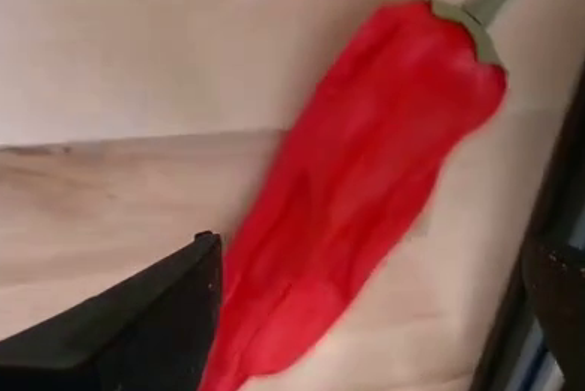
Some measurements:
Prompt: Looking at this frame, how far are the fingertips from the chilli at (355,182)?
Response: 1.7 cm

